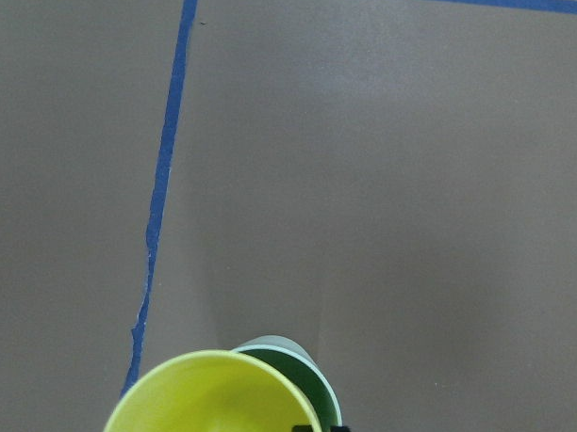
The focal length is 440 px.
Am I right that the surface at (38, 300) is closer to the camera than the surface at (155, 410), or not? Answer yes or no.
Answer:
No
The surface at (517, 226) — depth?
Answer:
11.8 inches, roughly.
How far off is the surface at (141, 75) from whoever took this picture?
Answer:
Its depth is about 12.4 inches.
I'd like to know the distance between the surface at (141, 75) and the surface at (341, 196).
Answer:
I get 6.6 inches.
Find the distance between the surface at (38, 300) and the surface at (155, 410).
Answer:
Best guess: 6.6 inches.
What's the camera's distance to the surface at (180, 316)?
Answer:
It's roughly 11.8 inches from the lens.
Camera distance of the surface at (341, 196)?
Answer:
The camera is 12.0 inches from the surface at (341, 196).
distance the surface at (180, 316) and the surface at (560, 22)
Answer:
About 13.3 inches apart.
